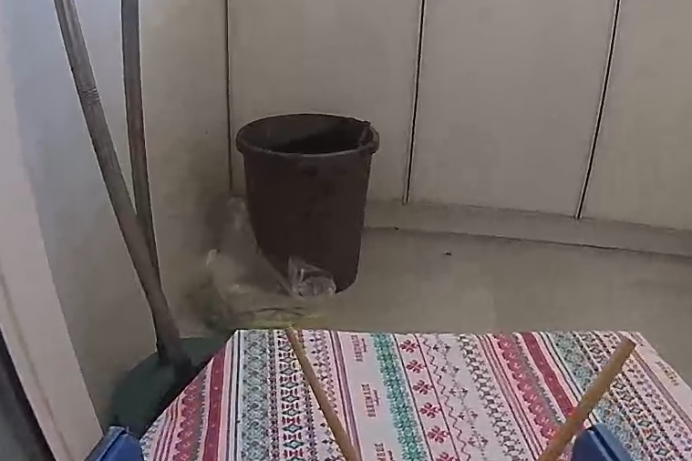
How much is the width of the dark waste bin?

approximately 21.6 centimetres

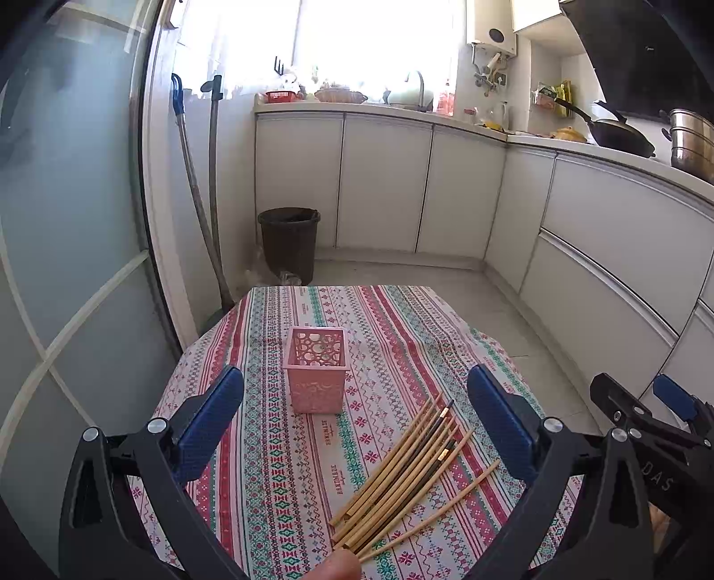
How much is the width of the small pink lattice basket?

approximately 7.0 centimetres

